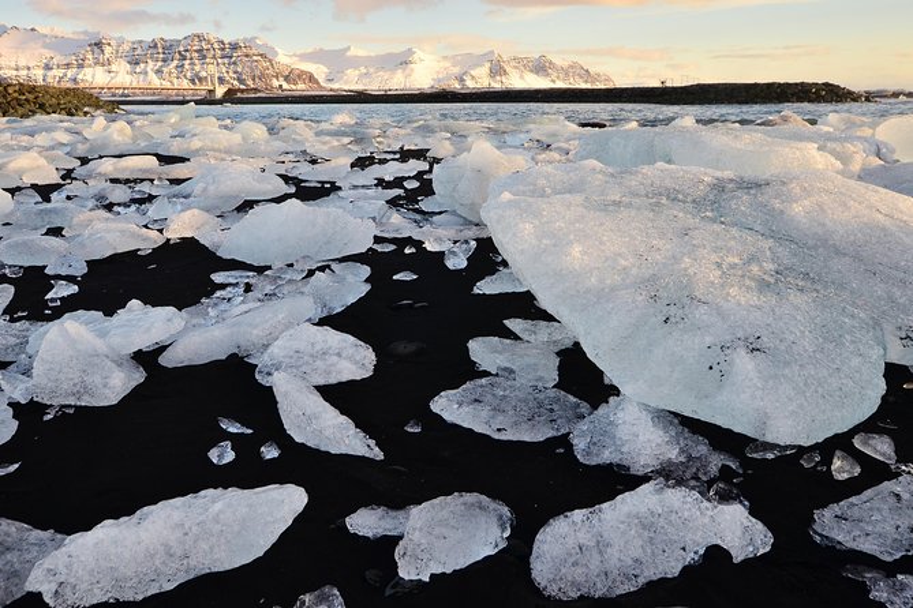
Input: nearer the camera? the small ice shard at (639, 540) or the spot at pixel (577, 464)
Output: the small ice shard at (639, 540)
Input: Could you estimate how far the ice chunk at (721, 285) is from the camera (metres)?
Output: 1.81 m
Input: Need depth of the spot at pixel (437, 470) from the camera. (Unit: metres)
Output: 1.61 m
